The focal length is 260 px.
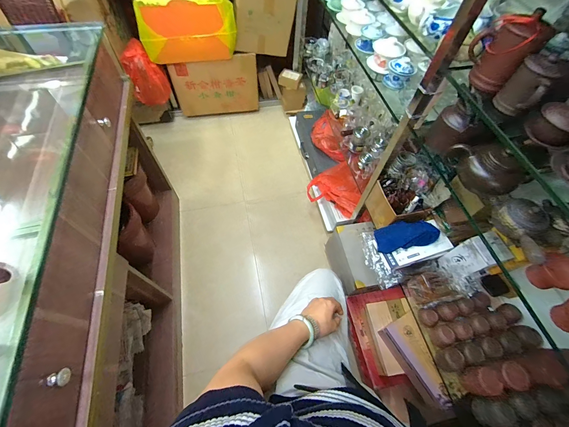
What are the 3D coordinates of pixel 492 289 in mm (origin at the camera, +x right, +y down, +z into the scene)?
(709, 260, 888)

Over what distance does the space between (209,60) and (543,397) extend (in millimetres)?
1930

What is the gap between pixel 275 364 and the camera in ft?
1.371

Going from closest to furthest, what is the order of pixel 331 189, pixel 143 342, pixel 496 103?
pixel 496 103
pixel 143 342
pixel 331 189

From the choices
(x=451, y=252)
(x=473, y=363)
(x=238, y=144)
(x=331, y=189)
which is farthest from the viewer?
(x=238, y=144)

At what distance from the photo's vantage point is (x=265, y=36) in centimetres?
145.3

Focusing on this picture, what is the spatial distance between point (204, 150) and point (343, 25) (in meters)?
1.073

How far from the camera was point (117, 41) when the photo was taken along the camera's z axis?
1.391 metres

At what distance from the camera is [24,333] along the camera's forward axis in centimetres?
35.2

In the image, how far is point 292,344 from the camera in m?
0.481

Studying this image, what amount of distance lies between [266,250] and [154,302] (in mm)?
566

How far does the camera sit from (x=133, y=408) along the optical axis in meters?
0.872

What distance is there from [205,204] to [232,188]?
185 millimetres

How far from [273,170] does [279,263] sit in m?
0.607

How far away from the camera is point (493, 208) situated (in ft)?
1.894

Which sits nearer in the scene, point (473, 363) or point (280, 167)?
point (473, 363)

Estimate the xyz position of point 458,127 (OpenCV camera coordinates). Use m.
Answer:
(0.421, -0.207, 0.632)

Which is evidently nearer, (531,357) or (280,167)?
(531,357)

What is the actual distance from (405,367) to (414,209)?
52.9 centimetres

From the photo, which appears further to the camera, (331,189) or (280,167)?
(280,167)

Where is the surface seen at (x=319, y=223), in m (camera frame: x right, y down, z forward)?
(0.191, 0.057, 1.435)

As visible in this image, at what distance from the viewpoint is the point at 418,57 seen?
821mm

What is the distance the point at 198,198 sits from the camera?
4.940 feet
